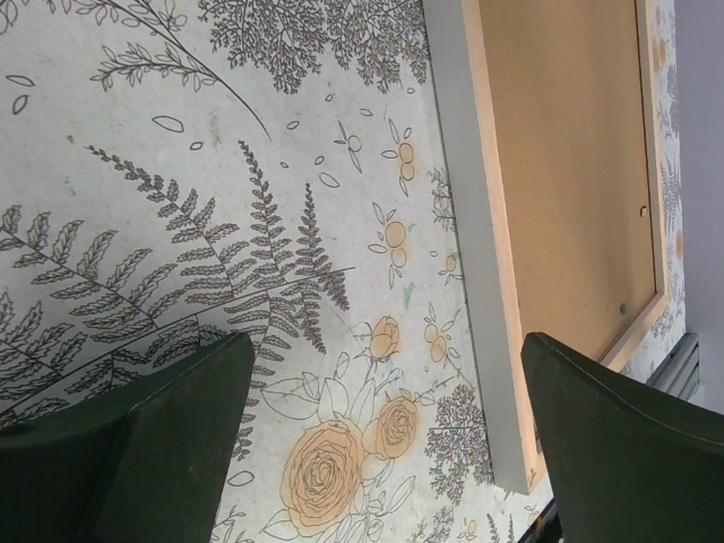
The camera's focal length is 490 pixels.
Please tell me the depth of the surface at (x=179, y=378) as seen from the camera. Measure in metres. 0.103 metres
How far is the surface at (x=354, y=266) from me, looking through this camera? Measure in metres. 0.190 metres
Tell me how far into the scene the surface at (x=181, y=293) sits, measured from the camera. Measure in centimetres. 14.2 centimetres
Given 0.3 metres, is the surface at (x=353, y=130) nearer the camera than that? yes
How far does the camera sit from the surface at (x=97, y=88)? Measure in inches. 5.0 inches
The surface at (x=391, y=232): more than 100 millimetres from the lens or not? yes
